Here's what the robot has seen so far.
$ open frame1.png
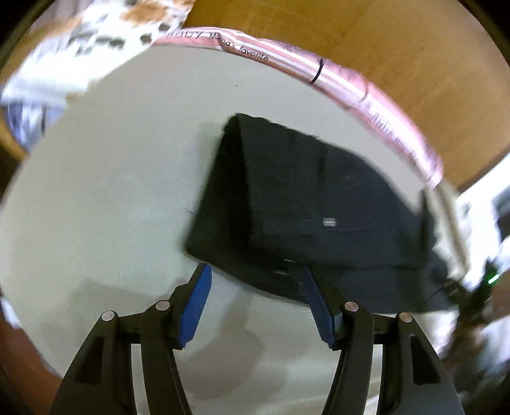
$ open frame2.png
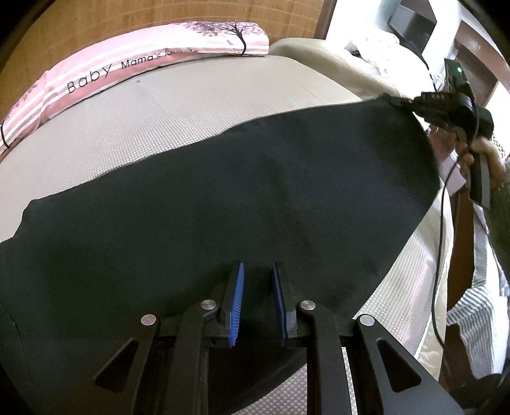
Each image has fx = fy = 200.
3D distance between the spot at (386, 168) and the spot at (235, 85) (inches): 10
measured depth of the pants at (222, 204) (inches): 6
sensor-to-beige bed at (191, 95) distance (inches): 9
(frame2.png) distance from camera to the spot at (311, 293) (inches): 5
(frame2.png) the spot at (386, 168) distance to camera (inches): 8
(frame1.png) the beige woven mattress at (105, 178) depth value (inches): 6
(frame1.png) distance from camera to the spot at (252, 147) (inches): 7
